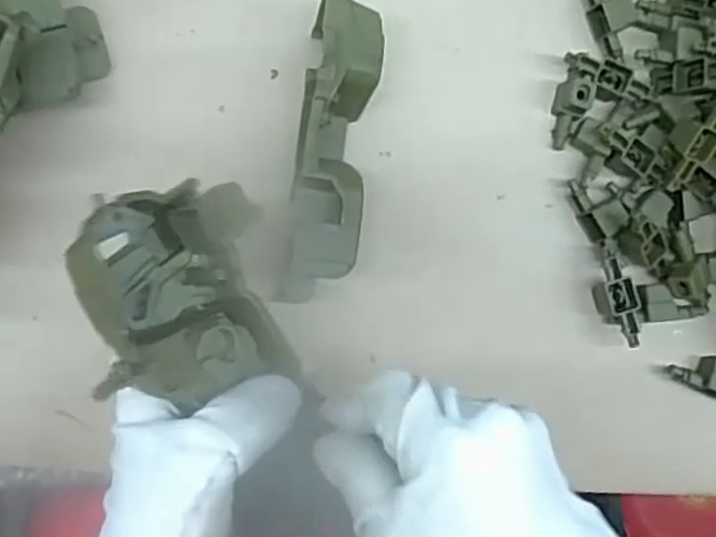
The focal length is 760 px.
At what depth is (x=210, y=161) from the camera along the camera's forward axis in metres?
0.488

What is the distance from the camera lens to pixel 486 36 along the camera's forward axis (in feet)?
1.728

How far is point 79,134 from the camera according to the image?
471 millimetres

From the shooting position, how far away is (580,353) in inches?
20.90

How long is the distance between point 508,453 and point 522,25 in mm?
358

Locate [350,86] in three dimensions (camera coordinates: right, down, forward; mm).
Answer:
(-4, -111, 465)

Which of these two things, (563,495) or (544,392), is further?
(544,392)

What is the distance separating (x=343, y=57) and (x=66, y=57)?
0.161m

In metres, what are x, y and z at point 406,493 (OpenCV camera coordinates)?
(0.017, 0.080, 0.270)

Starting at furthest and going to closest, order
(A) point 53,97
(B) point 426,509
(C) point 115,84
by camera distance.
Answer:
(C) point 115,84, (A) point 53,97, (B) point 426,509

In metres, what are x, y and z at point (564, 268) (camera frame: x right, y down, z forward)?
(0.142, 0.000, 0.531)

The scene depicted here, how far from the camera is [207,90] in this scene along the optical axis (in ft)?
1.620

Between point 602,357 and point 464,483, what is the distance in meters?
0.303

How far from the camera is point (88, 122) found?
1.548 ft

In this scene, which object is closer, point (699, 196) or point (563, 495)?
point (563, 495)

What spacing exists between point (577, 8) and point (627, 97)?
7.3 cm

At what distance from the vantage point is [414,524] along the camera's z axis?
0.872ft

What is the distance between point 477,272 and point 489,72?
0.137 meters

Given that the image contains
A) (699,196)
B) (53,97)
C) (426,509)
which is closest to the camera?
(426,509)

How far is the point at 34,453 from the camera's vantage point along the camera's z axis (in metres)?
0.465

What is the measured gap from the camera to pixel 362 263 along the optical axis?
50.3cm

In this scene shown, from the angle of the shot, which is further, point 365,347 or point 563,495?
point 365,347

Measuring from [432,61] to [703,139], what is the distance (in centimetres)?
18.5
